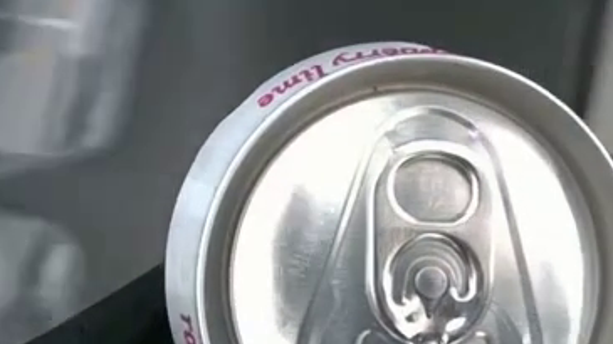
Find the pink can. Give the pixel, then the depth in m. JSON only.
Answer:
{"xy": [408, 267], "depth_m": 0.063}

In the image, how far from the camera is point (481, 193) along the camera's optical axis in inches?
2.55

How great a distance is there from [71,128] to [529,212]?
252 millimetres

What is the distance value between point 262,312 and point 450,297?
2.2 cm

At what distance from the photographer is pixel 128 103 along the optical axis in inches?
10.79

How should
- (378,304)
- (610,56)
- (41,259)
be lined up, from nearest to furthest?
(378,304), (41,259), (610,56)

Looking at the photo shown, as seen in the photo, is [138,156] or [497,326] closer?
[497,326]

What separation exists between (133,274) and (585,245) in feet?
0.793

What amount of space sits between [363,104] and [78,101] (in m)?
0.238

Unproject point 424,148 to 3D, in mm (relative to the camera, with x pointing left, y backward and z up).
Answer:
(-14, -65, 3)

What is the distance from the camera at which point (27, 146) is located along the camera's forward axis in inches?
10.60

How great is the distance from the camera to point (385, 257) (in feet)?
0.208

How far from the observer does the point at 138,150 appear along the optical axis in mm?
274

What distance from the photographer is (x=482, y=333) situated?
6.3 cm

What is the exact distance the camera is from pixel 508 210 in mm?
65

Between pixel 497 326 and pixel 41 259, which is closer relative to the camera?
pixel 497 326

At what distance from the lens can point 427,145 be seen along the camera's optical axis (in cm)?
6.6

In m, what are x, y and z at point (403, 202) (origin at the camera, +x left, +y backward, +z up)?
(-0.012, -0.064, -0.004)
